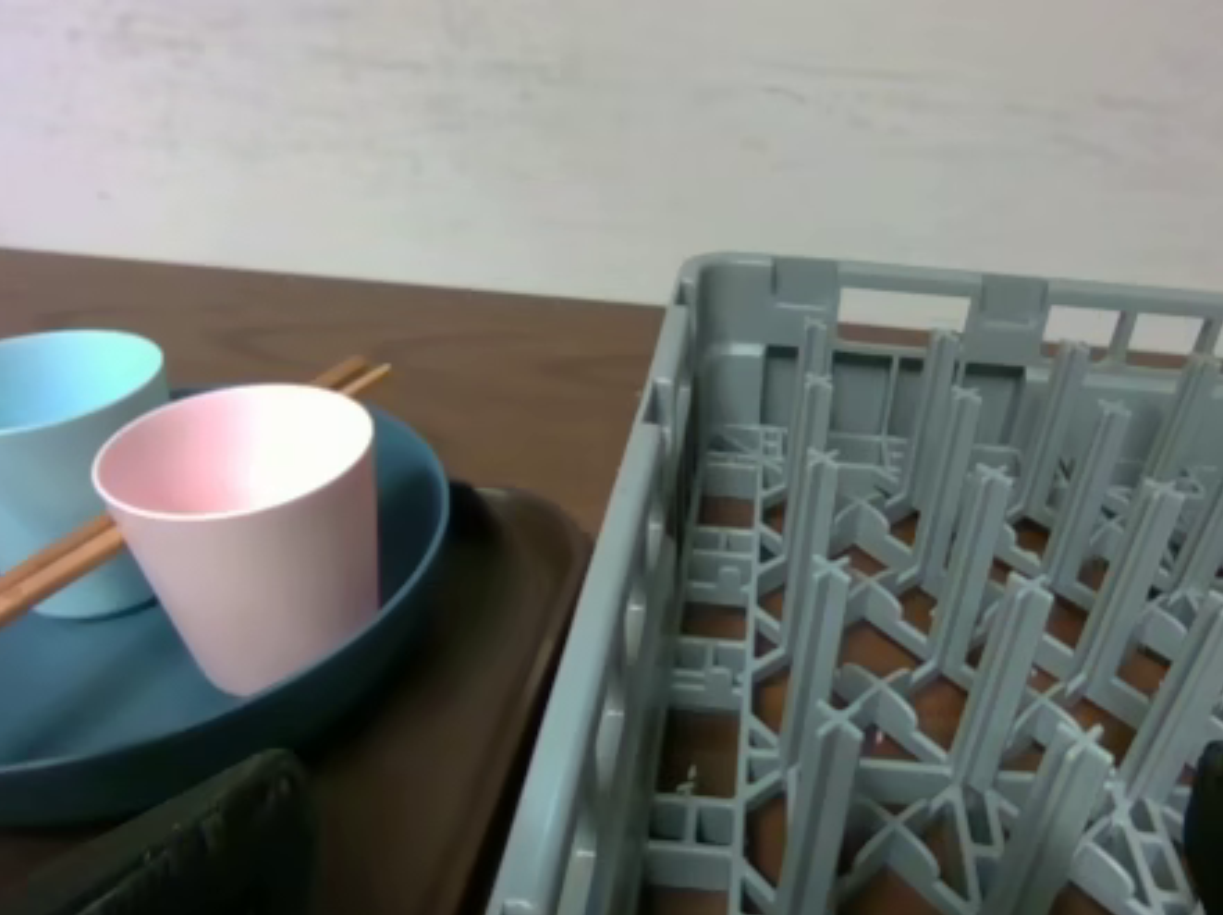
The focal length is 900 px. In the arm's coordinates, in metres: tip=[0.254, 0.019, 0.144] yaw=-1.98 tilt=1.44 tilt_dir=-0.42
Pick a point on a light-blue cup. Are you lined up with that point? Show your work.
Light-blue cup: pixel (12, 472)
Where the gripper would land if it went straight down: below the picture
Error right in the picture ≈ -0.217 m
Error up in the picture ≈ 0.171 m
Picture right, in the arm's axes = (cos(yaw), sin(yaw)) = (cos(-1.98), sin(-1.98)) = (-0.398, -0.917)
Picture up, in the arm's axes = (-sin(yaw), cos(yaw)) = (0.917, -0.398)
Move = error right · picture right + error up · picture up = -0.217 · (-0.398, -0.917) + 0.171 · (0.917, -0.398) = (0.243, 0.131) m
New position = tip + move = (0.254, 0.019) + (0.243, 0.131) = (0.497, 0.150) m
Length of the move = √(0.243² + 0.131²) = 0.276 m
Lined up (within 0.02 m)? 0.276 ≥ 0.02, so no
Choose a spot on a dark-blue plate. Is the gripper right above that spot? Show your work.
Dark-blue plate: pixel (67, 722)
Where the gripper would land if it went straight down: below the picture
Error right in the picture ≈ -0.205 m
Error up in the picture ≈ 0.138 m
Picture right, in the arm's axes = (cos(yaw), sin(yaw)) = (cos(-1.98), sin(-1.98)) = (-0.398, -0.917)
Picture up, in the arm's axes = (-sin(yaw), cos(yaw)) = (0.917, -0.398)
Move = error right · picture right + error up · picture up = -0.205 · (-0.398, -0.917) + 0.138 · (0.917, -0.398) = (0.208, 0.133) m
New position = tip + move = (0.254, 0.019) + (0.208, 0.133) = (0.462, 0.152) m
Length of the move = √(0.208² + 0.133²) = 0.247 m
Lined up (within 0.02 m)? 0.247 ≥ 0.02, so no
